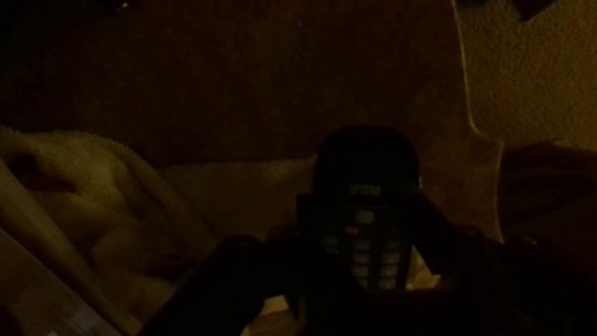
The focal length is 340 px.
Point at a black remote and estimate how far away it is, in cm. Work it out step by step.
Location: (351, 216)
Opposite edges: (297, 199), (405, 212)
Apparent size = √((405 − 297)² + (212 − 199)²) = 109 px
True size ≈ 4.9 cm
Distance = focal length × true size / apparent size = 340 × 4.9 / 109 = 15.3 cm
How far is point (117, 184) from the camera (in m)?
0.187
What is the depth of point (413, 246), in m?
0.175
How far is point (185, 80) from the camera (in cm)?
18.0
